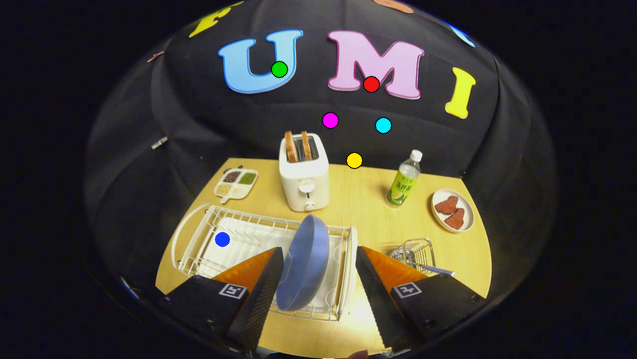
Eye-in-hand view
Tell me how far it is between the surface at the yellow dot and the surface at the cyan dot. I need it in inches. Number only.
8.5
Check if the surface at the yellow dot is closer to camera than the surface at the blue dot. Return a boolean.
false
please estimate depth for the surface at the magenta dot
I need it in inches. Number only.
22.3
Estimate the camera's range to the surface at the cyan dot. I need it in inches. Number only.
22.1
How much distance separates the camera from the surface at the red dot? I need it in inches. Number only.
17.3
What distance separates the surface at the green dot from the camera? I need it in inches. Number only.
16.0
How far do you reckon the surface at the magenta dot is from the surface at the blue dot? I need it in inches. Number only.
22.7
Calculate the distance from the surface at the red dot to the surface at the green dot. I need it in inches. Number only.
12.6
